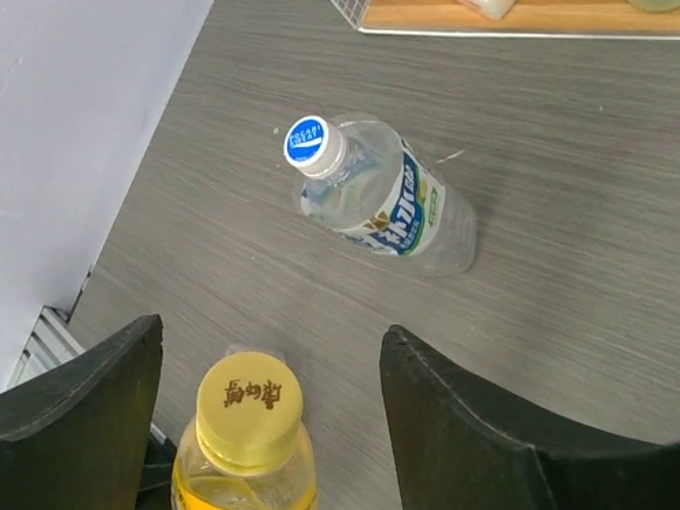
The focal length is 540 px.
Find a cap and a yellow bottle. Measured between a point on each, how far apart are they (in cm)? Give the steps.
Cap: at (250, 400), depth: about 15.6 cm
Yellow bottle: at (243, 473), depth: about 16.3 cm
Gap in the image plane: about 2.4 cm
Depth gap = 16.3 - 15.6 = 0.7 cm
Distance = sqrt(gap in the image plane^2 + depth gap^2) = sqrt(2.4^2 + 0.7^2) = 2.5 cm
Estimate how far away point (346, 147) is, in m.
0.29
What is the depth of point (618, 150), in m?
0.37
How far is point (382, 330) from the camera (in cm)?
45.5
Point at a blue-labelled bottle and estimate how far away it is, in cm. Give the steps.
Position in the image: (363, 184)
Opposite edges: (354, 243), (408, 147)
Size in pixels = sqrt((408 - 354)^2 + (243 - 147)^2) = 110 px
Physical size: about 6.7 cm
Distance from the camera = focal length * physical size / size in pixels = 540 * 6.7 / 110 = 32.9 cm
